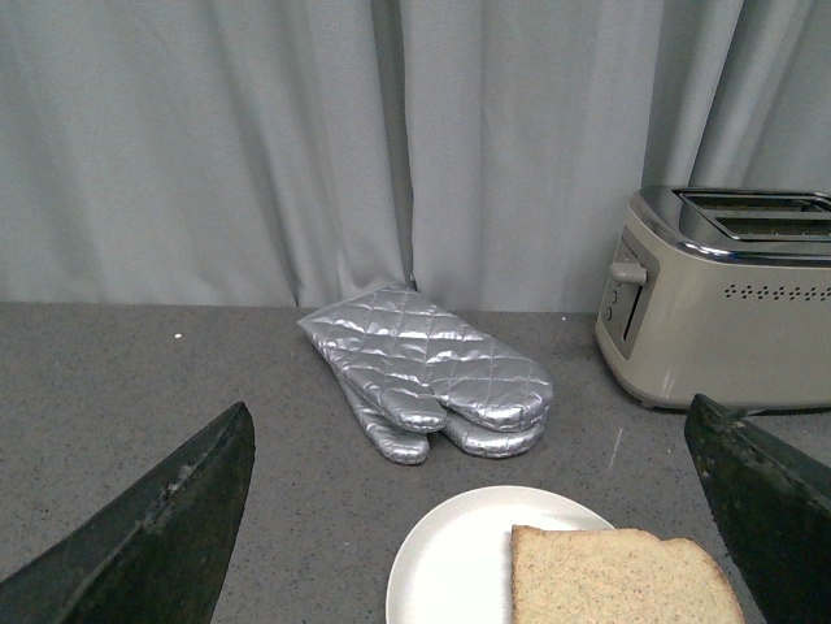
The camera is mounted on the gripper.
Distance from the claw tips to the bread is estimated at 32.6 cm.
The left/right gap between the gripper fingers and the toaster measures 25.1 cm right.
